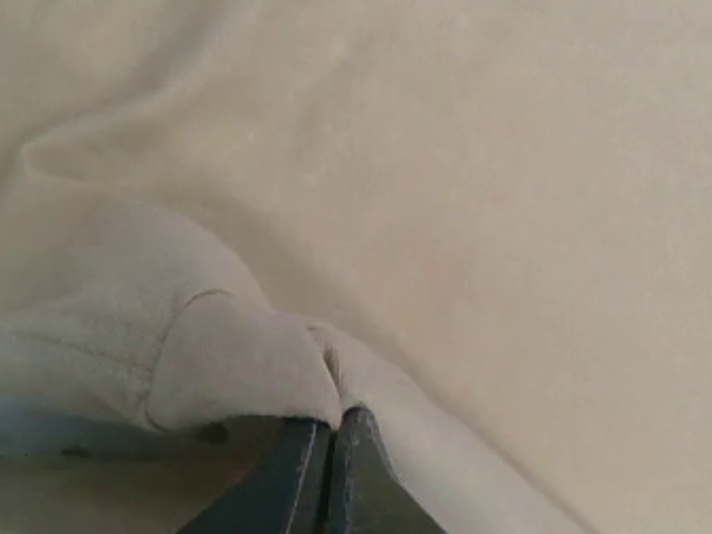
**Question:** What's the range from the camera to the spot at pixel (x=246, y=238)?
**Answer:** 0.257 meters from the camera.

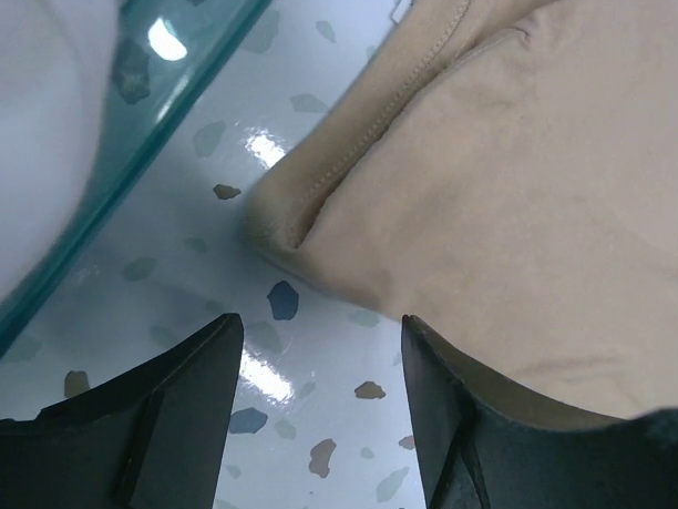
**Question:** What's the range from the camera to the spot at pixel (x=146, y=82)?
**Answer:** 0.132 meters from the camera.

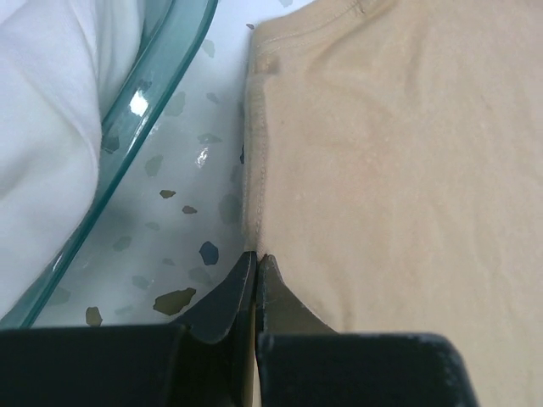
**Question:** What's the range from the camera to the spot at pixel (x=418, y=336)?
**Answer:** 0.033 meters from the camera.

